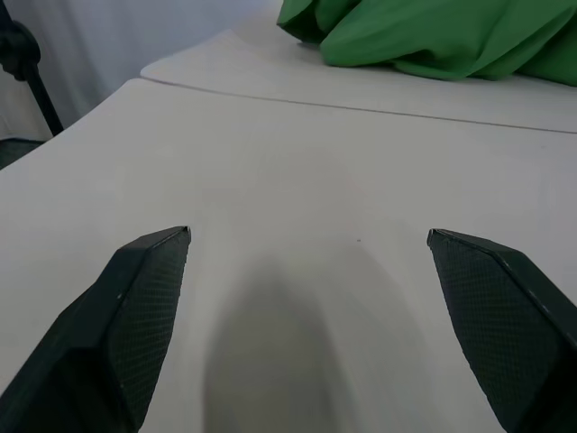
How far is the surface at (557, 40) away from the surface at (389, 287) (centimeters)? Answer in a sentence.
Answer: From the surface at (557, 40) to the surface at (389, 287) it is 28.9 centimetres.
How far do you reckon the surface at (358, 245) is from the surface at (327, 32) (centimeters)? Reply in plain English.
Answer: Straight-line distance, the surface at (358, 245) to the surface at (327, 32): 30.4 centimetres.
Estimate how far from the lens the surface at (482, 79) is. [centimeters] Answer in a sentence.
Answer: Relative to the camera, the surface at (482, 79) sits at a depth of 31.3 centimetres.
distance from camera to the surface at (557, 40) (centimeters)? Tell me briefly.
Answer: The depth of the surface at (557, 40) is 28.2 centimetres.
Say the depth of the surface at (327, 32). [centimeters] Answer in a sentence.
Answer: The surface at (327, 32) has a depth from the camera of 37.0 centimetres.
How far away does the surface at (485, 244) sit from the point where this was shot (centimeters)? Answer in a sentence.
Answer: In camera coordinates, the surface at (485, 244) has a depth of 8.2 centimetres.
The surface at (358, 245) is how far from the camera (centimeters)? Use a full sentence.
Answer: The distance from the camera to the surface at (358, 245) comes out to 14.7 centimetres.
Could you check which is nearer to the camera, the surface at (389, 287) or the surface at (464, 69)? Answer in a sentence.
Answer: Checking the surface at (389, 287) against the surface at (464, 69), the one with less depth is the surface at (389, 287).
